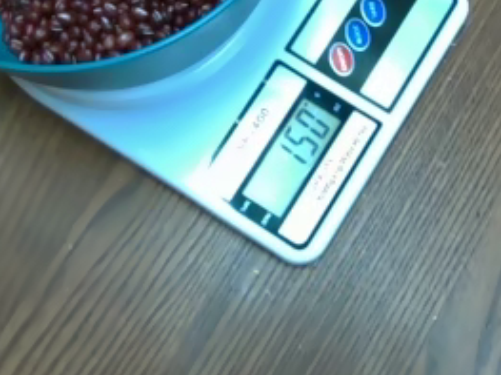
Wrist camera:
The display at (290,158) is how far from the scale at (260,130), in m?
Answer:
0.019 m
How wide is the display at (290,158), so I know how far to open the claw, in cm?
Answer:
2.1 cm
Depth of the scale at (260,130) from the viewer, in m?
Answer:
0.276 m
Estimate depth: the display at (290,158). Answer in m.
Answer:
0.274 m
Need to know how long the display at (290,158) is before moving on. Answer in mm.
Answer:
51 mm
